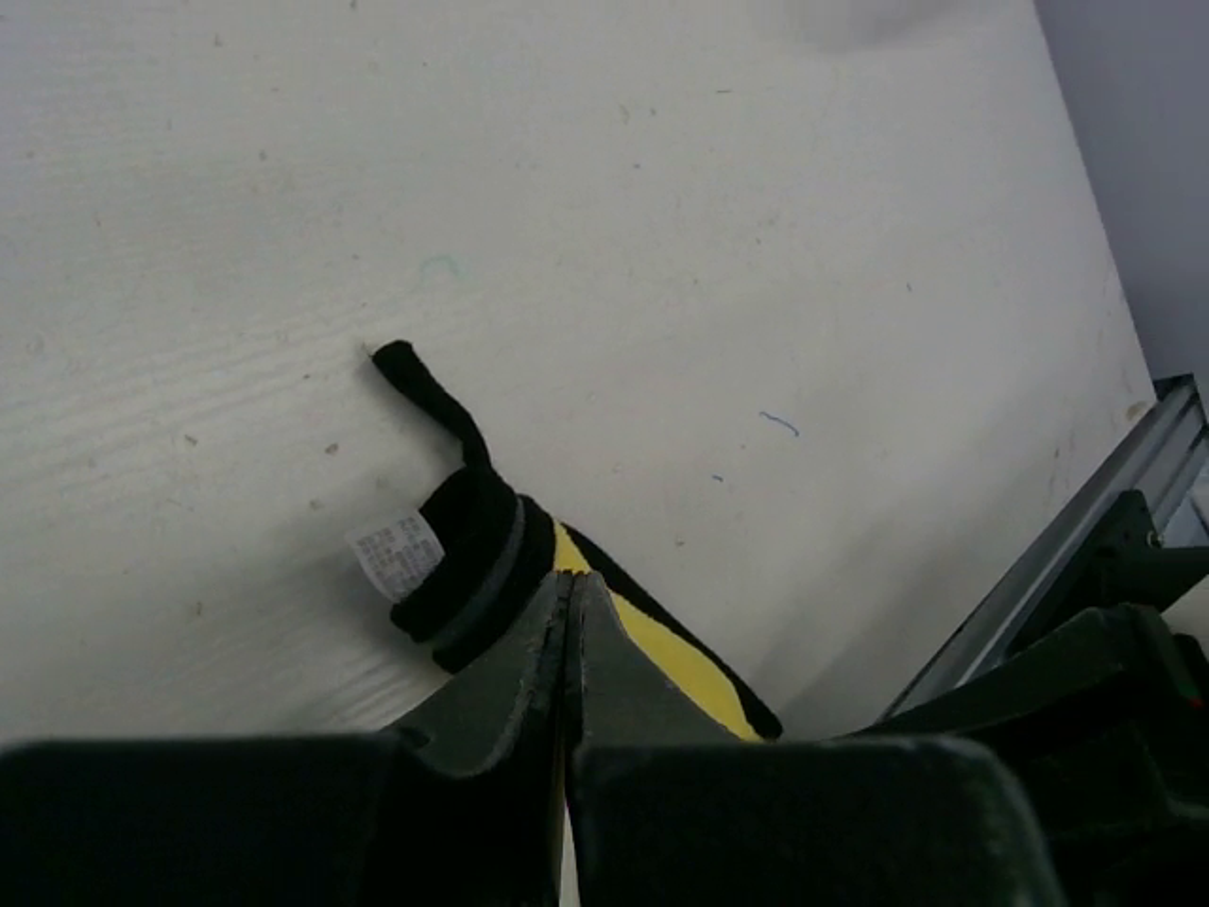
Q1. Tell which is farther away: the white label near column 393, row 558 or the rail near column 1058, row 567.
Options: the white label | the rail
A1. the rail

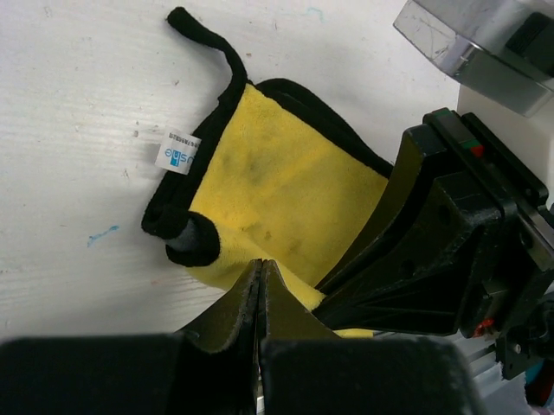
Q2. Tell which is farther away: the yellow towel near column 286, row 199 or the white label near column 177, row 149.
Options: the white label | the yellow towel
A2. the yellow towel

